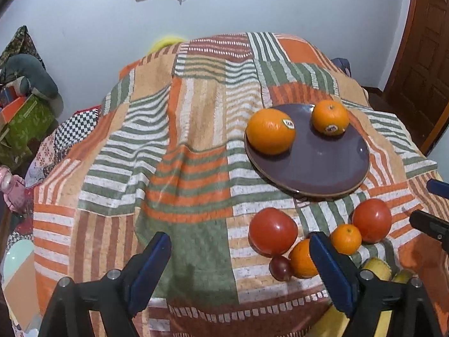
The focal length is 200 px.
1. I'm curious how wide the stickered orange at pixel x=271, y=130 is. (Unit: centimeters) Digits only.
6.4
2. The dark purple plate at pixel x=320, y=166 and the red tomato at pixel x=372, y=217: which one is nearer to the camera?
red tomato
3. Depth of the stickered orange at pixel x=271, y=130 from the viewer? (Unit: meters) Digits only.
0.237
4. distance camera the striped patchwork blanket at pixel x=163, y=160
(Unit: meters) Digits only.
0.263
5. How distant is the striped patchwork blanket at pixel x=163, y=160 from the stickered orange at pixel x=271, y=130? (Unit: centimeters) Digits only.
15.5
